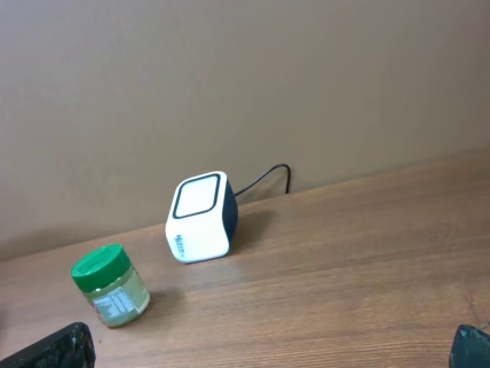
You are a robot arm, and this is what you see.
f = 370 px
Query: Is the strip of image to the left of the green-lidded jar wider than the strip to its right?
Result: no
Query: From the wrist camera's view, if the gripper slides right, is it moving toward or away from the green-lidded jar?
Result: away from
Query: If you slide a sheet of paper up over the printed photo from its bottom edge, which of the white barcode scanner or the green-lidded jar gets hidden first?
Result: the green-lidded jar
